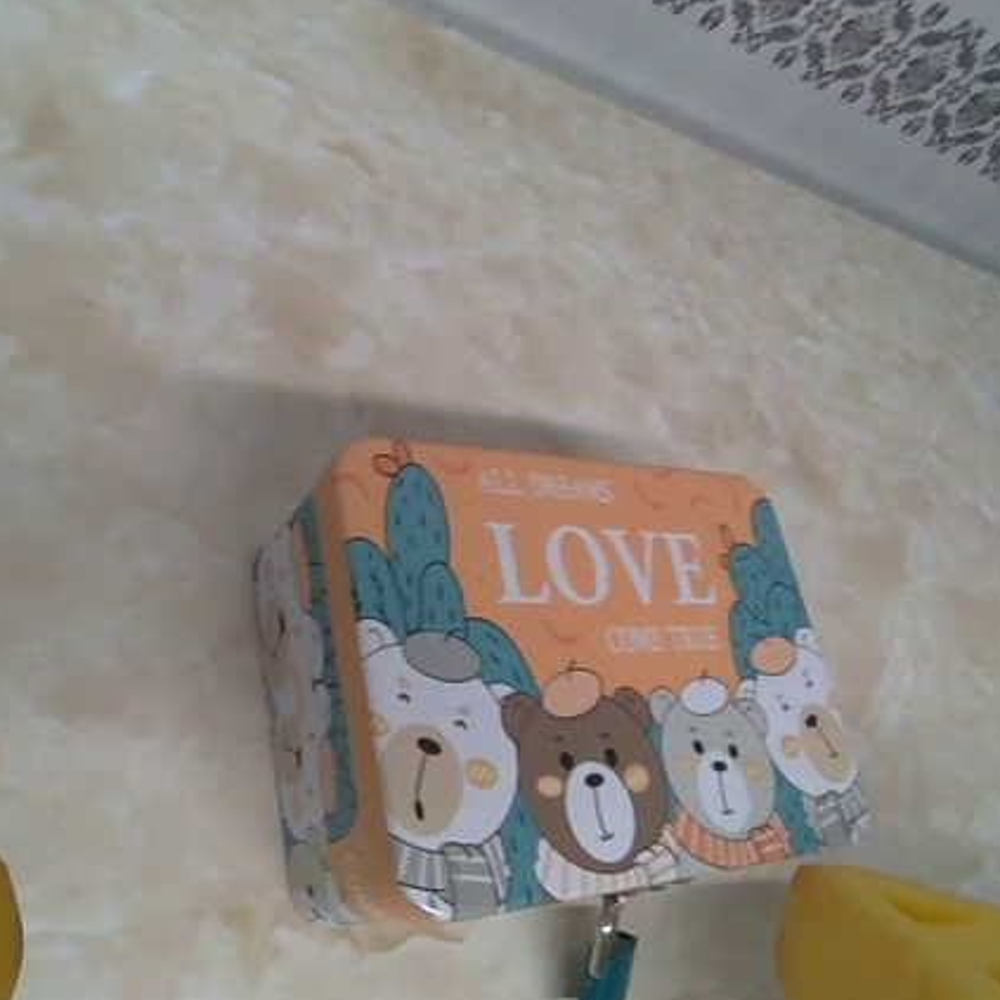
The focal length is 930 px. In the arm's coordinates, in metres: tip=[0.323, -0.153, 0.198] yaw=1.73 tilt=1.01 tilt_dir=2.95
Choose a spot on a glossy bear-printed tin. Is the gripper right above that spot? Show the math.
Glossy bear-printed tin: pixel (552, 682)
Going straight down, the gripper lands at: (52, 982)
Offset right in the image ≈ 0.108 m
Offset up in the image ≈ 0.077 m
Image right, in the arm's axes = (cos(yaw), sin(yaw)) = (cos(1.73), sin(1.73)) = (-0.159, 0.987)
Image up, in the arm's axes = (-sin(yaw), cos(yaw)) = (-0.987, -0.159)
Move = offset right × image right + offset up × image up = 0.108 × (-0.159, 0.987) + 0.077 × (-0.987, -0.159) = (-0.093, 0.094) m
Target = tip + move = (0.323, -0.153) + (-0.093, 0.094) = (0.230, -0.059) m
Distance to move = √((-0.093)² + 0.094²) = 0.132 m
Lined up (within 0.02 m)? 0.132 ≥ 0.02, so no
